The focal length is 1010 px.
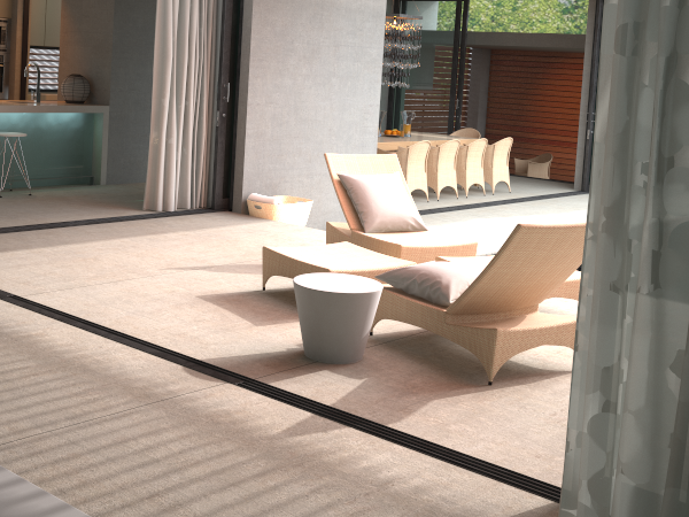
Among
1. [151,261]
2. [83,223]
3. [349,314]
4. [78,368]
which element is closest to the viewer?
[78,368]

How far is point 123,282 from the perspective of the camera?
22.3 ft

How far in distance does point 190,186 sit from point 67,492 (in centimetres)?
656

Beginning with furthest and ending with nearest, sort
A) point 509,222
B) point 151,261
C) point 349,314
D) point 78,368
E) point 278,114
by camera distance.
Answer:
1. point 509,222
2. point 278,114
3. point 151,261
4. point 349,314
5. point 78,368

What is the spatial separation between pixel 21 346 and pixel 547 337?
8.79 feet

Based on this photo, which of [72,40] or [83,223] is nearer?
[83,223]

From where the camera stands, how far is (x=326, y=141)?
1093 centimetres

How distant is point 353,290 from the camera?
5.28 m

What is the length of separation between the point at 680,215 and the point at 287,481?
1663 mm

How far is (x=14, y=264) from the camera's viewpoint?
7056 mm

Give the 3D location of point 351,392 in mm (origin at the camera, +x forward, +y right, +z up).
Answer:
(4934, 30, -624)

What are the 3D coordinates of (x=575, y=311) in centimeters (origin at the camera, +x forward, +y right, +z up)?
(695, 152, -34)

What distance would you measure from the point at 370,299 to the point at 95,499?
6.91 ft

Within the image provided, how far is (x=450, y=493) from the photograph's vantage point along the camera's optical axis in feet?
12.6

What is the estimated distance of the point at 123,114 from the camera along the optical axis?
1137cm

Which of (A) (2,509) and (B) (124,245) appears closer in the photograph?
(A) (2,509)

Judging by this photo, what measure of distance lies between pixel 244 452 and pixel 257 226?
5.44 meters

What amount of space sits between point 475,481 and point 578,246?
5.86ft

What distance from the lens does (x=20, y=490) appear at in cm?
296

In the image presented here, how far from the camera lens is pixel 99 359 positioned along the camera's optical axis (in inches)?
199

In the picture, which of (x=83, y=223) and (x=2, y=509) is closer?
(x=2, y=509)

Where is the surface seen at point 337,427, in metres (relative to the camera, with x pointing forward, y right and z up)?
(4.39, -0.04, -0.70)

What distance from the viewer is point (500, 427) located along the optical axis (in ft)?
15.2
